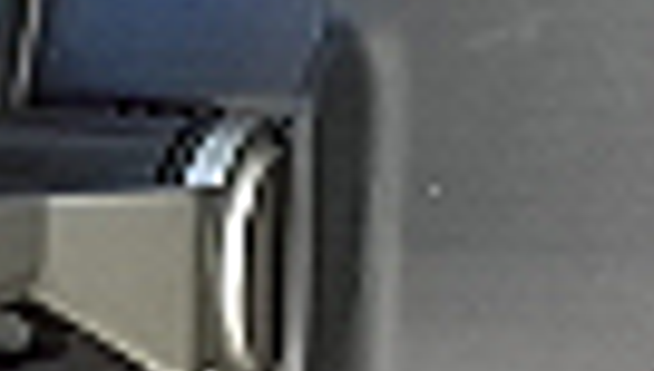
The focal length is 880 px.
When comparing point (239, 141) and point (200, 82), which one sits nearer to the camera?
point (239, 141)

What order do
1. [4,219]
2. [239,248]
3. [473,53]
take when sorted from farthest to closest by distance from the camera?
1. [473,53]
2. [239,248]
3. [4,219]

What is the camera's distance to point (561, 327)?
0.380 m

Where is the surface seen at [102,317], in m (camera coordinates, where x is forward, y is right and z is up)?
(0.289, -0.073, -0.043)

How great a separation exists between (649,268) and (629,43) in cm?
9.8

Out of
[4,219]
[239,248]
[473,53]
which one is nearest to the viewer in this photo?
[4,219]

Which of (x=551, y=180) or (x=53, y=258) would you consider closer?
(x=53, y=258)

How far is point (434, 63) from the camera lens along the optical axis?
16.03 inches

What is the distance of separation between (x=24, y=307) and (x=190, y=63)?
0.704 ft

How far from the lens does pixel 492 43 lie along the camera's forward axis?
40.3cm

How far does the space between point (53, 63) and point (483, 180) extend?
0.809 feet

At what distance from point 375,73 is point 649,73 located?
12.1 cm

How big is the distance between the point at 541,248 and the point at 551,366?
5.0 cm

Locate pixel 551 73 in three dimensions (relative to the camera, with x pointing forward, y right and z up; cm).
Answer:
(39.5, 10.1, 5.1)

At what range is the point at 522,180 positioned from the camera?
39.5 centimetres

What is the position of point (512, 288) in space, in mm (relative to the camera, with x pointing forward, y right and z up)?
(391, 82, -45)

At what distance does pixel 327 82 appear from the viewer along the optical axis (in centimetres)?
39.2

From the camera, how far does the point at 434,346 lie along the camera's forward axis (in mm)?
396

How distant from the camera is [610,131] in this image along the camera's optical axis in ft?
1.263

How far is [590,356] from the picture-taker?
37.2cm

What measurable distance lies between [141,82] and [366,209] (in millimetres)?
149

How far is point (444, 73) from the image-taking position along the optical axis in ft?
1.334
